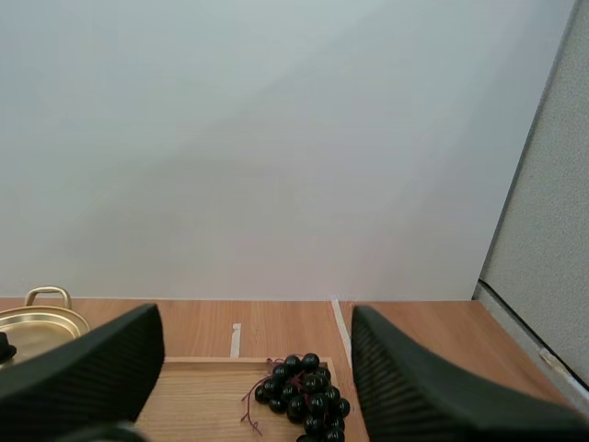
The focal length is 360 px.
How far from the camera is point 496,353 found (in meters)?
0.528

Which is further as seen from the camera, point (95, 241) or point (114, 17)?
point (95, 241)

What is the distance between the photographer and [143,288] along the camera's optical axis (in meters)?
0.575

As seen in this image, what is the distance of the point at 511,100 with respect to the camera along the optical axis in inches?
19.67

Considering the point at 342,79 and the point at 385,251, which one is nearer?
the point at 342,79

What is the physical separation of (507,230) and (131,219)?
58.7 cm

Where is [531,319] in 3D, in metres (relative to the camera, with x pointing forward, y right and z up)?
(0.529, 0.352, -0.142)

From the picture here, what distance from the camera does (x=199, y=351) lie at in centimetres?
49.2

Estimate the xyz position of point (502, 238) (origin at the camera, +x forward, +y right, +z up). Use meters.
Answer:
(0.586, 0.339, -0.022)

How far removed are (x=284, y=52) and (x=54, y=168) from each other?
1.132 ft

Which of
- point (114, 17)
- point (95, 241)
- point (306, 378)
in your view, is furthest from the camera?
point (95, 241)

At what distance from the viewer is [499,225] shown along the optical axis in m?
0.586

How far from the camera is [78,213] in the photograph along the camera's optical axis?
510mm

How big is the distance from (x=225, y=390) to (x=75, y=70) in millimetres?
429

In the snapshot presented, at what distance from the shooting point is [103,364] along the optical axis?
84 millimetres

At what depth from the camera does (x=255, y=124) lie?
0.479 meters

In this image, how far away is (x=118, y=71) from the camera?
435mm

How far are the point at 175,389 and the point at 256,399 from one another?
99 millimetres

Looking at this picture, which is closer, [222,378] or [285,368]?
[285,368]

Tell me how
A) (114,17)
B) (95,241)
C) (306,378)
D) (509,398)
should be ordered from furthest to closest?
(95,241)
(114,17)
(306,378)
(509,398)

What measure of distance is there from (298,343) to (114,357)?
1.491 feet

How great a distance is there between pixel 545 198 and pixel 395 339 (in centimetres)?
53.3

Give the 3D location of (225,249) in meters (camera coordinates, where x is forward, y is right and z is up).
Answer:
(0.556, -0.110, -0.038)
